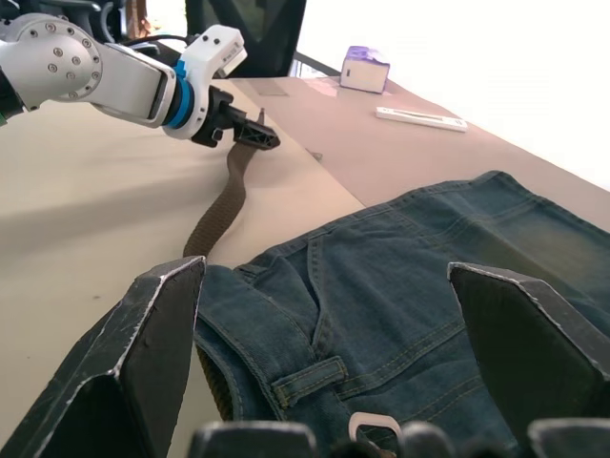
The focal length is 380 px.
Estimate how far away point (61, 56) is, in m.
0.256
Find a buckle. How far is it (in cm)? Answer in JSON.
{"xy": [374, 424], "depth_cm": 20.8}
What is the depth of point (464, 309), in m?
0.097
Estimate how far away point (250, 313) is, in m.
0.255
